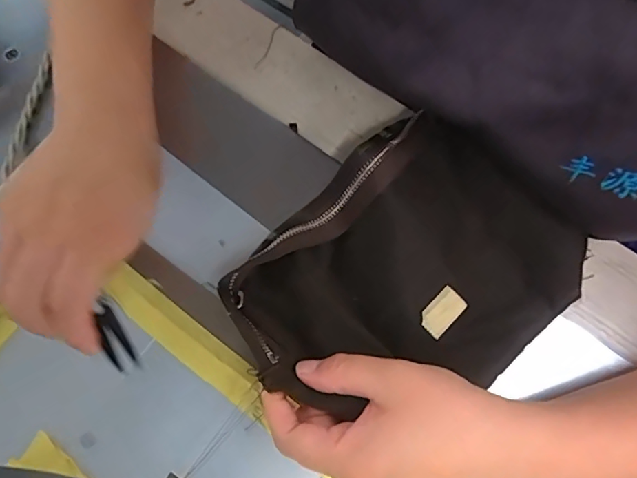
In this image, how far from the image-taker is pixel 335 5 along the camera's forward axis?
0.28 m

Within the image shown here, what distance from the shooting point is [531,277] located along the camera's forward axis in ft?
1.00

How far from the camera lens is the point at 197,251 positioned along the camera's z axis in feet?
1.05

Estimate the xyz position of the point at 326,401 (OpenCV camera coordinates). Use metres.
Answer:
(0.004, 0.086, 0.254)

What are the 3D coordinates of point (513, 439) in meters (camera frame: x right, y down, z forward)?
(0.091, 0.094, 0.225)

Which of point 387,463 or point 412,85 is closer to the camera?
point 387,463

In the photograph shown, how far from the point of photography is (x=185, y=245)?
32.0 cm

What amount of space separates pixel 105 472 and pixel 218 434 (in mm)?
69

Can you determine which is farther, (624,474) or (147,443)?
(147,443)

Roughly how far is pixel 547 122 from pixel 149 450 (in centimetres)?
28.7

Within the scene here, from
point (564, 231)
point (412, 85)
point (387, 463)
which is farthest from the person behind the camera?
point (564, 231)

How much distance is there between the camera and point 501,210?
30.9 centimetres

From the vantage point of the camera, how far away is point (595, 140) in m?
0.24

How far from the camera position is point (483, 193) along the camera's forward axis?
30.9cm

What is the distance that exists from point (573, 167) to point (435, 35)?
3.93 inches

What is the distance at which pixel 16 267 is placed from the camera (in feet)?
0.75

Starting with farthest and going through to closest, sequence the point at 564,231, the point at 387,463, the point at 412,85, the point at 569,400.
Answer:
the point at 564,231 > the point at 412,85 > the point at 569,400 > the point at 387,463

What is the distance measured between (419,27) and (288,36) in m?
0.15

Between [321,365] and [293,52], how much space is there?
0.789 ft

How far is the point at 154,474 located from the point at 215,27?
32.2 centimetres

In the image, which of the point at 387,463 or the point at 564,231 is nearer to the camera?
the point at 387,463

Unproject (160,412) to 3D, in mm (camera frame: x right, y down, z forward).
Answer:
(-97, 106, 293)

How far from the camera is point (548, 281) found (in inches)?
11.91
